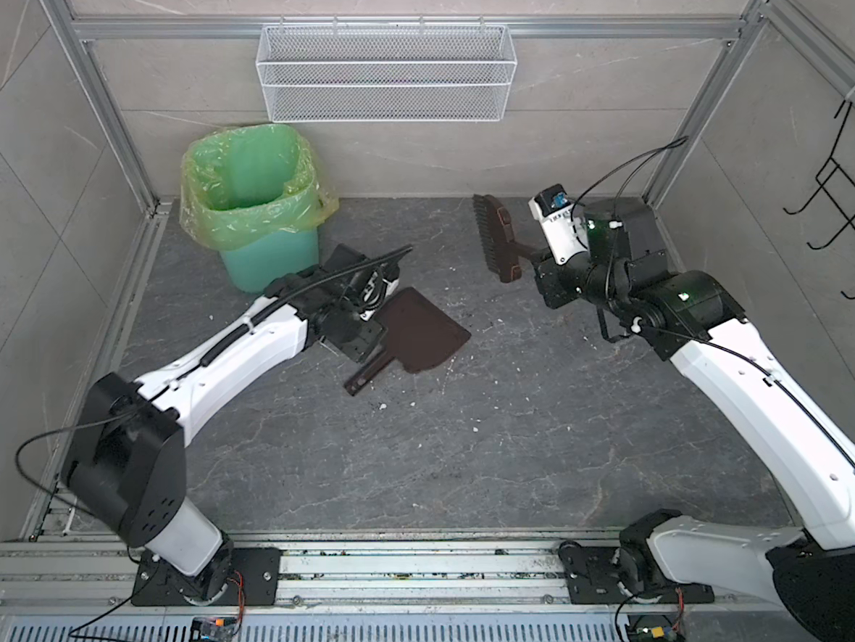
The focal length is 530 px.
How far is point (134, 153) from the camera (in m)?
1.145
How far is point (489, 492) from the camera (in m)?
0.833
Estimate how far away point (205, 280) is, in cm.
109.2
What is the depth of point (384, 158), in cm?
118.7
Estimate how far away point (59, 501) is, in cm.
46.5
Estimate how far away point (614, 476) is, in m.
0.848
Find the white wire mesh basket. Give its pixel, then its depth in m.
(303, 82), 0.955 m
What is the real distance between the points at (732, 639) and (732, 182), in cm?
74.9
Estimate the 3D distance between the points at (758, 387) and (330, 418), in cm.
63.5
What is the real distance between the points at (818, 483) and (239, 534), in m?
0.720
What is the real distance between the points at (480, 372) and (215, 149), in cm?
62.9
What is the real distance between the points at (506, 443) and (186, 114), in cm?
87.3
